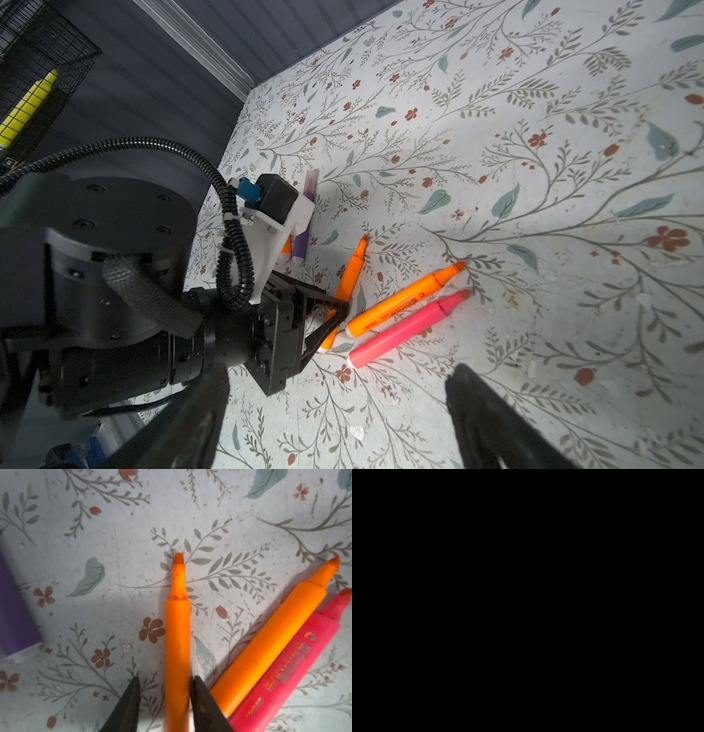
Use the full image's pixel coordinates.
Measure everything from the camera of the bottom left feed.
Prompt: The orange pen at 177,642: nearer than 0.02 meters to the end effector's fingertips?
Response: No

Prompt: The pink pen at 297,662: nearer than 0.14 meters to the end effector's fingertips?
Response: Yes

